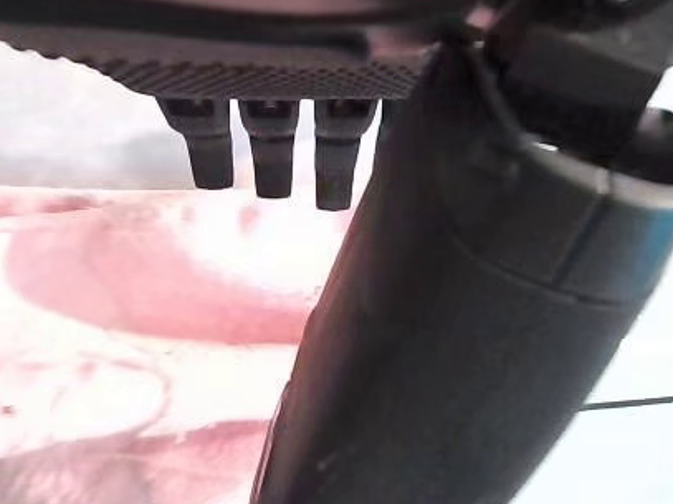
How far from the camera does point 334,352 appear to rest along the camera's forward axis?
0.07 m

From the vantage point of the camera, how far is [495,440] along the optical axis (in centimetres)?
6.7

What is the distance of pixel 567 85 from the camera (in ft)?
0.17

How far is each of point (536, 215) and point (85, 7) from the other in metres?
0.05

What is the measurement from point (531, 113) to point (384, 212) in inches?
0.79

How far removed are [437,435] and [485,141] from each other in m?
0.04

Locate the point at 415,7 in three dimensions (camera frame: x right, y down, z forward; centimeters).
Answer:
(0.8, -2.5, 5.0)

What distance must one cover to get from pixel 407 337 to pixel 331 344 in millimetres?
14

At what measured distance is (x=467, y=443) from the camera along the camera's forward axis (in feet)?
0.22

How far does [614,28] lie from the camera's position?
0.162 feet

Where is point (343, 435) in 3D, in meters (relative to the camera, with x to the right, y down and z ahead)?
(0.001, 0.026, 0.073)

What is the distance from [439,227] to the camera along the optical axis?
56mm

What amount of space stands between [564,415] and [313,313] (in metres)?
0.04

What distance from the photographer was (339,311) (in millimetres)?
71

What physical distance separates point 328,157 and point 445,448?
4.09 inches

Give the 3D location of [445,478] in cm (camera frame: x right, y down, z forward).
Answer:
(1.5, 3.1, 7.1)

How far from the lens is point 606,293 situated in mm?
54

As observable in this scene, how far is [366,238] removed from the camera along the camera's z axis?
0.07 meters
